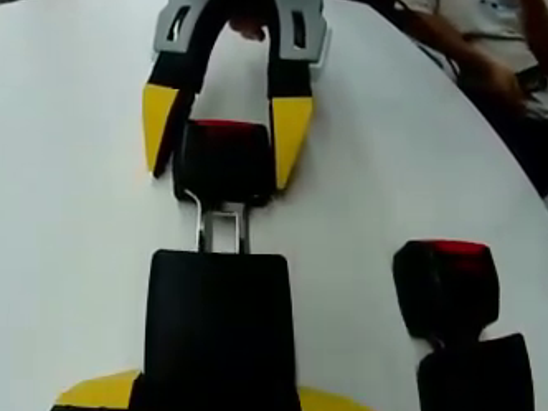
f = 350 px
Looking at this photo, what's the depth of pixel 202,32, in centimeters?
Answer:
About 18.8 cm.
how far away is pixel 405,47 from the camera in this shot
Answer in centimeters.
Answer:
About 43.0 cm.
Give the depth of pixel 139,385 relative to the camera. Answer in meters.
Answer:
About 0.090 m.
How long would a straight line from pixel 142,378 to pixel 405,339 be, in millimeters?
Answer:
About 115 mm.
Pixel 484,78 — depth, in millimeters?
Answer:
About 702 mm.
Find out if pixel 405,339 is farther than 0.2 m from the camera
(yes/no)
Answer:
No.
